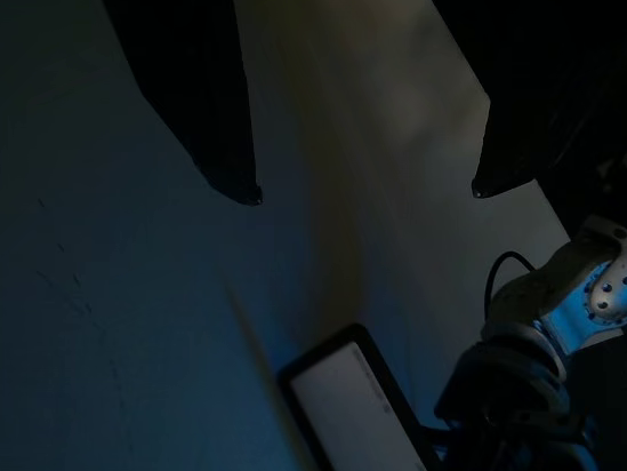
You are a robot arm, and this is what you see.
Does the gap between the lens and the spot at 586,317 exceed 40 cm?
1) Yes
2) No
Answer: 2
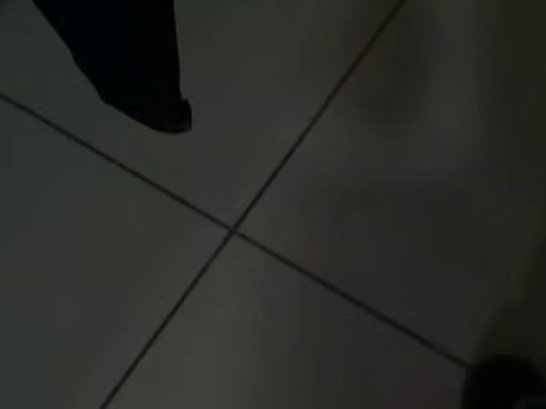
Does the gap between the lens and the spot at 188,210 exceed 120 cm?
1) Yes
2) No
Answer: 2
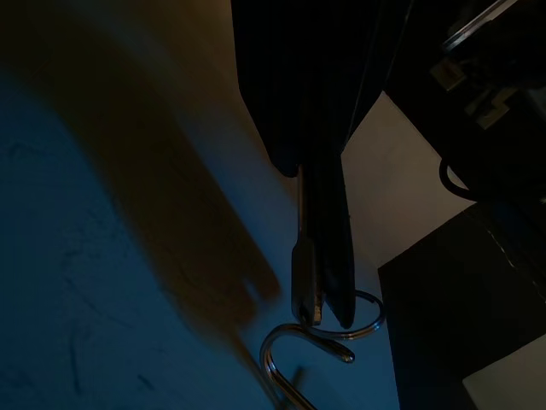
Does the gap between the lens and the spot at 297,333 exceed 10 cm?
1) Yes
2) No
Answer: 2
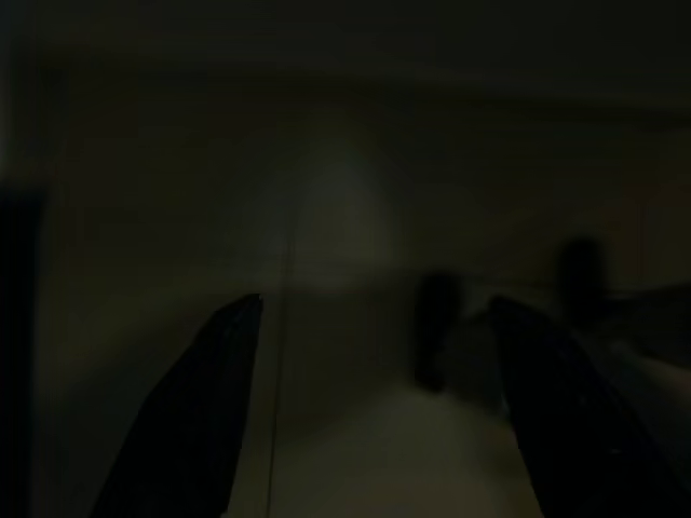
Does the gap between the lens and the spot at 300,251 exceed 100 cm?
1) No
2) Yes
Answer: 1
